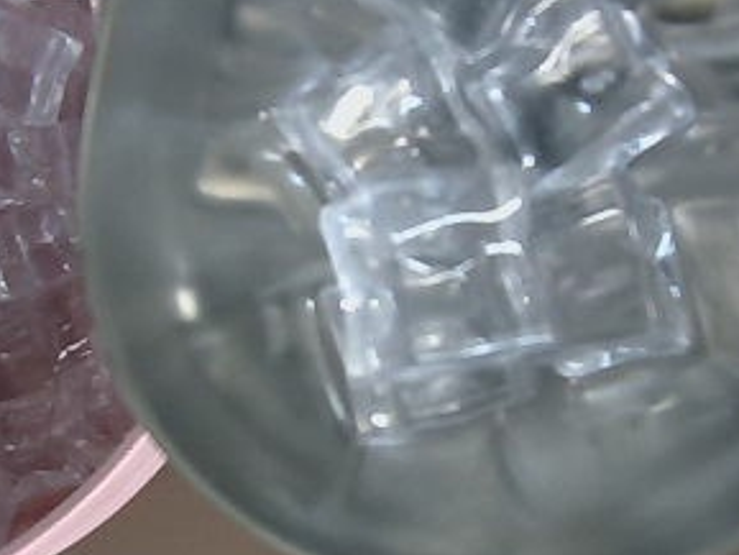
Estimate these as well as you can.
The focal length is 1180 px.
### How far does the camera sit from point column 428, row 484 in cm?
I'd say 13.5 cm.

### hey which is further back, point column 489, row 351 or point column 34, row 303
Point column 34, row 303 is deeper.

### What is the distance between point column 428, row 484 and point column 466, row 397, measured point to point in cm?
Best guess: 1.2 cm.

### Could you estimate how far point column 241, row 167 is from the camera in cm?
Approximately 15.0 cm.

